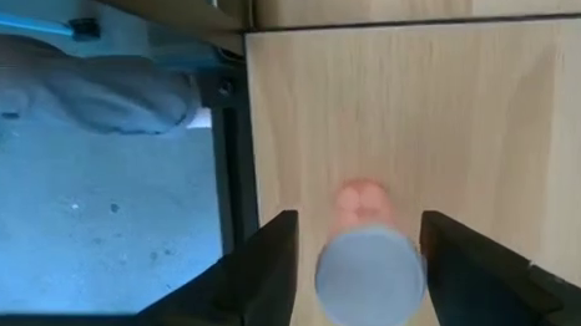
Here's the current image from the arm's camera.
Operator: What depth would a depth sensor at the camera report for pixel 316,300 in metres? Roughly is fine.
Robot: 0.16 meters
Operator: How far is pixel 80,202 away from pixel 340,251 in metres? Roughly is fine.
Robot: 0.96 meters
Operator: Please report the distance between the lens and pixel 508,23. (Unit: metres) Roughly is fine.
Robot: 0.13 meters
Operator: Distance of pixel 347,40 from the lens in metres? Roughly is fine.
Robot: 0.14 meters
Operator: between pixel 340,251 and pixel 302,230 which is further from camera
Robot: pixel 302,230
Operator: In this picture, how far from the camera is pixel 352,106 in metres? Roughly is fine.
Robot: 0.15 meters
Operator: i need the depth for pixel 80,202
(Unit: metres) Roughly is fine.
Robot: 0.93 meters
